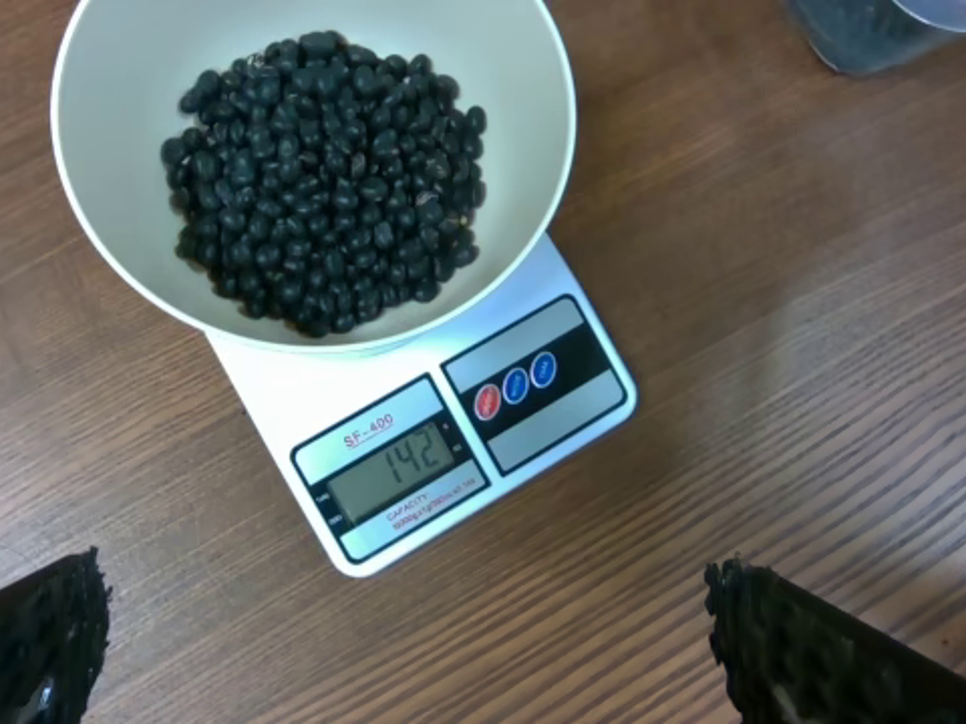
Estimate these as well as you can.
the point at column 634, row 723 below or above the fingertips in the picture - below
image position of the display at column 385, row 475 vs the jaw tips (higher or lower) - higher
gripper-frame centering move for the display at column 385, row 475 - left 1.6 centimetres; down 9.2 centimetres
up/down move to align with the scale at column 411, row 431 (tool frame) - down 7.6 centimetres
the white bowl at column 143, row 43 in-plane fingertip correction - left 10.2 centimetres; up 7.3 centimetres
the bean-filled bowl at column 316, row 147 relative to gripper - left 4.2 centimetres; up 3.5 centimetres; forward 19.9 centimetres
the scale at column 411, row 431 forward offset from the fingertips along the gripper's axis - 16.6 centimetres
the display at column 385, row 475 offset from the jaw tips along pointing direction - 15.6 centimetres
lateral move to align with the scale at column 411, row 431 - left 0.5 centimetres
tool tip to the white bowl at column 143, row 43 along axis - 19.3 centimetres
